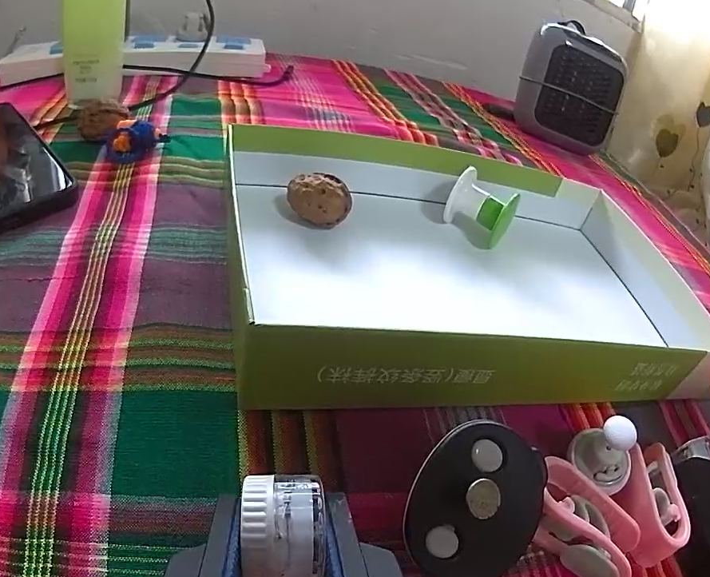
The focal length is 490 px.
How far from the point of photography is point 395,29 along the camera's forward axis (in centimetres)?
61.5

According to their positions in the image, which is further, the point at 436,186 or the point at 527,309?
the point at 436,186

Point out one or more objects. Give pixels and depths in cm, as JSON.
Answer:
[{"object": "black disc", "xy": [476, 504], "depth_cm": 11.2}, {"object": "white lid", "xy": [284, 530], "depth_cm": 9.4}, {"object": "power strip", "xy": [152, 57], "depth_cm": 38.7}, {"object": "walnut", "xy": [318, 198], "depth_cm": 21.8}, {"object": "green bottle", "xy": [94, 13], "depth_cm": 27.4}]

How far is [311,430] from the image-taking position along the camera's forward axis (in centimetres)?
14.7

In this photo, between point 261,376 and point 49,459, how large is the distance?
6.8cm

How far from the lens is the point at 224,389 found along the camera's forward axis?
0.150 m

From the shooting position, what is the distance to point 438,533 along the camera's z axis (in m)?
0.116

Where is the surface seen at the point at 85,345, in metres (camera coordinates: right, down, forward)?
(-0.092, 0.017, 0.149)

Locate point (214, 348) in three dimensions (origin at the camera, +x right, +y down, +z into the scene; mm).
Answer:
(-48, 20, 162)

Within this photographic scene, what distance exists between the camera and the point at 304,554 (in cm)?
9.5

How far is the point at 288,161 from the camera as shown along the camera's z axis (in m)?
0.247

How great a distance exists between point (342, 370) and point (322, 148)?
0.145 m

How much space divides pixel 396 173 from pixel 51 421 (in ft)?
0.686

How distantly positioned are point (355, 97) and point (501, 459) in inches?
15.01

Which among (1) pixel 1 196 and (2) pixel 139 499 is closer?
(2) pixel 139 499

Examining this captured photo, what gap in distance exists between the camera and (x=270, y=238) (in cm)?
21.7

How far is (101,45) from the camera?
0.953 feet

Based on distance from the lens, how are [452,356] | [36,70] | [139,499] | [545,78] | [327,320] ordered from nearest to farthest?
1. [139,499]
2. [452,356]
3. [327,320]
4. [36,70]
5. [545,78]
